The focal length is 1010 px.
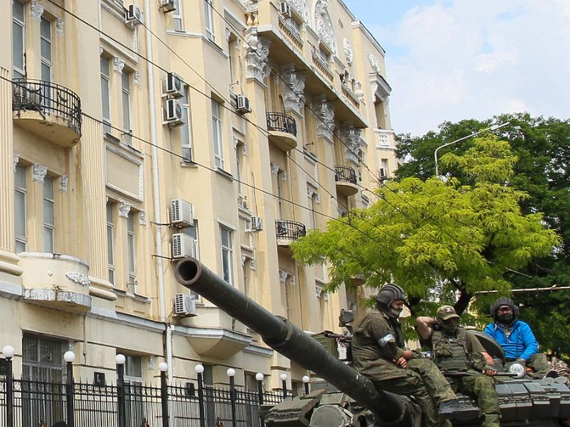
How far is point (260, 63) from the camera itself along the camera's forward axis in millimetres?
32783

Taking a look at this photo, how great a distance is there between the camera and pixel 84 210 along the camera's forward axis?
70.2 feet

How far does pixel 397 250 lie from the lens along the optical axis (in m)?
25.6

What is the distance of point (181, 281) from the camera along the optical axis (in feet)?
20.3

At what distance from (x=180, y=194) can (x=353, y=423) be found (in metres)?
17.6

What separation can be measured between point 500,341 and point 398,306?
13.5 feet

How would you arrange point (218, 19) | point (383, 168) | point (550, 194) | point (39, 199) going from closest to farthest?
1. point (39, 199)
2. point (218, 19)
3. point (550, 194)
4. point (383, 168)

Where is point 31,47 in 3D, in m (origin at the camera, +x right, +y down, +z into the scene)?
(-5.26, -3.46, 20.78)

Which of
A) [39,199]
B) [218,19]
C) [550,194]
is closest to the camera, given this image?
[39,199]

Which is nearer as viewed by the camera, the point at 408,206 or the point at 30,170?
the point at 30,170

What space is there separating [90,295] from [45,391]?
3.79 m

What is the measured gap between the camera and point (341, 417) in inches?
395

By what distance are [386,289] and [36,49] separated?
46.9ft

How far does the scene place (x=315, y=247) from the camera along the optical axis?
27.7m

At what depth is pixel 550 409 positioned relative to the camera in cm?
940

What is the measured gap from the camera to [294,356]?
24.1ft

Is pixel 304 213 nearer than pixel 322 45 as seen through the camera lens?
Yes

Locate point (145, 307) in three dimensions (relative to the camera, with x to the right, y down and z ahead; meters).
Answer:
(-3.30, 2.24, 23.88)

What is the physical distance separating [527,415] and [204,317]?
16.5 m

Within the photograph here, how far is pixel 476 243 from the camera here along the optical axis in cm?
2611

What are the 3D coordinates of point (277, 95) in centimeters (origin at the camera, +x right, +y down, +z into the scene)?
(-30, -400, 3507)

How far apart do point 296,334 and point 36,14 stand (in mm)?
15769

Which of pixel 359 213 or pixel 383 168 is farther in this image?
pixel 383 168
